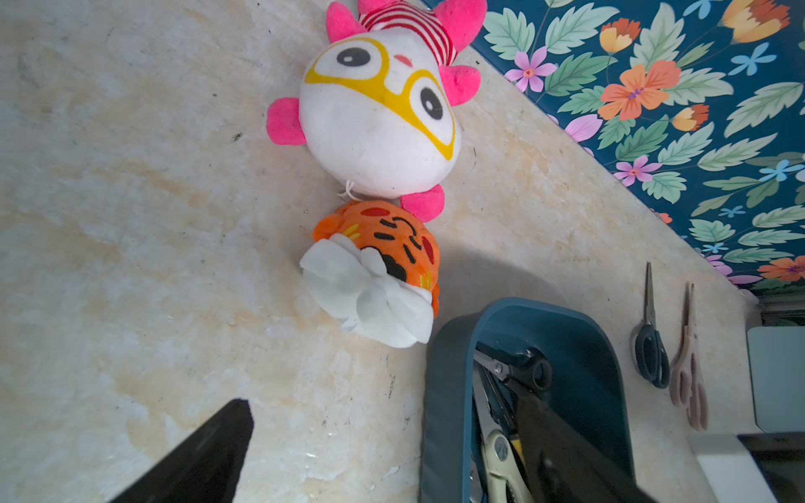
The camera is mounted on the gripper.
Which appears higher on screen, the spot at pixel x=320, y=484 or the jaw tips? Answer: The jaw tips.
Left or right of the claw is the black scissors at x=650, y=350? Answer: right
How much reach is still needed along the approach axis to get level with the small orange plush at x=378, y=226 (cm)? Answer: 11.0
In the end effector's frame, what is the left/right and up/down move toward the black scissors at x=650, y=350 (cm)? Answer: right by 34.1, down by 18.3
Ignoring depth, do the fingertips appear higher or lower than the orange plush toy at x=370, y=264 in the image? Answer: Lower.
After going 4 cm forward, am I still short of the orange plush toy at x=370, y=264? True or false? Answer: True.
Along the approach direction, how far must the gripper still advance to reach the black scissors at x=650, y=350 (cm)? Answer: 21.1
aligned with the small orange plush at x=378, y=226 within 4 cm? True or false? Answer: True.
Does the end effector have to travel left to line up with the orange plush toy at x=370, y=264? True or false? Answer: True.
